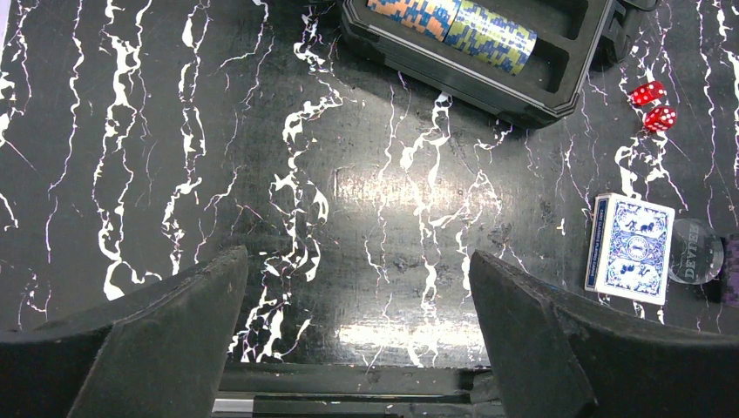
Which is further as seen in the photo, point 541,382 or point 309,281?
point 309,281

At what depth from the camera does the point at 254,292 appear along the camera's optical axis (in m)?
0.318

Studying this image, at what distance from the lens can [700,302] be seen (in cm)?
35.9

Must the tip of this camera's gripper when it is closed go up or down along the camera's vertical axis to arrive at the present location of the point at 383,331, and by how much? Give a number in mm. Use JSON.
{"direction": "down", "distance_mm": 85}

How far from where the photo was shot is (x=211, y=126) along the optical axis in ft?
1.077

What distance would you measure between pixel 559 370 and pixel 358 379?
10.99 inches

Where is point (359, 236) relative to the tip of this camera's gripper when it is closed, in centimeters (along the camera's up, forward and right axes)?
(-0.3, 18.3, 0.0)

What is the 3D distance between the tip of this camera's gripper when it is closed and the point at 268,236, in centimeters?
19.2

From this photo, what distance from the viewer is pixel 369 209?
336mm

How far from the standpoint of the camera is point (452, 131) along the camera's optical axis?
351mm

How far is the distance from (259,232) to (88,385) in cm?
26.4

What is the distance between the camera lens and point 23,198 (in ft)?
1.006

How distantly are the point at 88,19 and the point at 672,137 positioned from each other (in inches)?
22.15

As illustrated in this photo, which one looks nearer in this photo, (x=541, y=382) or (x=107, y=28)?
(x=541, y=382)

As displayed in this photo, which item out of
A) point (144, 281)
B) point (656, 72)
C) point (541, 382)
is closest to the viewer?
point (541, 382)

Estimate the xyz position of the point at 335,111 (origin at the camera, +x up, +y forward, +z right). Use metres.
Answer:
(0.091, 0.341, -0.025)

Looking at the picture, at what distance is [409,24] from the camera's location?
0.982 feet

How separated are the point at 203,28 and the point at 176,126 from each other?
0.094m

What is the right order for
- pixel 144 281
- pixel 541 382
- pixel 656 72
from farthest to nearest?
1. pixel 656 72
2. pixel 144 281
3. pixel 541 382

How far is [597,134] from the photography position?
1.200 ft

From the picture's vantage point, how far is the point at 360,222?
1.094 ft

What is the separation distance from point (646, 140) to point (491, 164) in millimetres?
166

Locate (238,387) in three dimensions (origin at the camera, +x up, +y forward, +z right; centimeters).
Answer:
(-14.9, 31.9, -10.6)

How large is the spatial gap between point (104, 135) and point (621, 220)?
18.22 inches

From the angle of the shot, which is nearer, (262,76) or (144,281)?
(144,281)

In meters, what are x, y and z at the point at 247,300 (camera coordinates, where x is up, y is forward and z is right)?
(-0.074, 0.317, -0.097)

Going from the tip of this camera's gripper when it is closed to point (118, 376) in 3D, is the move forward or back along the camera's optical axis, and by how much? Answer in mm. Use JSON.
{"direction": "back", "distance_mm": 79}
